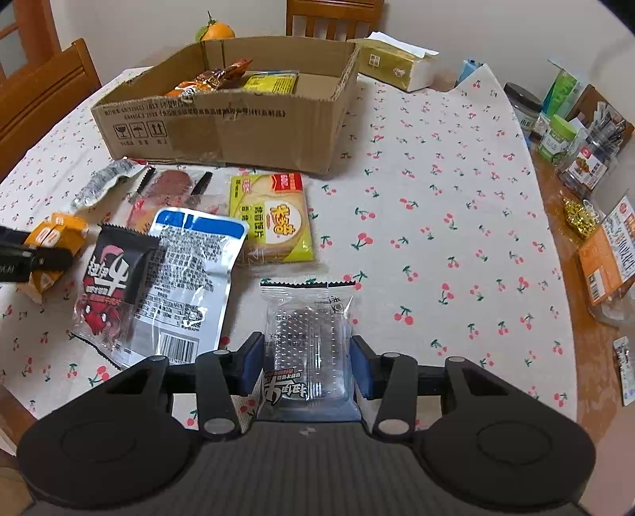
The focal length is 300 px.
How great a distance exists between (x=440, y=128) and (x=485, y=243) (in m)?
0.193

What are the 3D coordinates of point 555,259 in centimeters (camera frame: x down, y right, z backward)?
(-1.4, 25.4, -22.4)

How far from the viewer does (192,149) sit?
245mm

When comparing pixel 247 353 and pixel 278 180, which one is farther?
pixel 278 180

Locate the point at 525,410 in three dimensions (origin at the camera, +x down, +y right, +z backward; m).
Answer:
(0.034, 0.053, -0.051)

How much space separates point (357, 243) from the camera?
220 mm

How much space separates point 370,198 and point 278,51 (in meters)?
0.300

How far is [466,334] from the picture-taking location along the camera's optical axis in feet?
0.604

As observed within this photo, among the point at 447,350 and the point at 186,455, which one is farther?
the point at 447,350

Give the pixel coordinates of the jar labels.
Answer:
(555, 135)

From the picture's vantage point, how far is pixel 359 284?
7.94 inches

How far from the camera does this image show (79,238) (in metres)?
0.196

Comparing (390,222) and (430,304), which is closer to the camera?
(430,304)

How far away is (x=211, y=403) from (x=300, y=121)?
8.04 inches

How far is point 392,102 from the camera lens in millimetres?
358

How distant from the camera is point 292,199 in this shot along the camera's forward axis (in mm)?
215

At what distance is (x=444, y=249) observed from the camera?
222 millimetres

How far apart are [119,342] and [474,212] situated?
0.313m
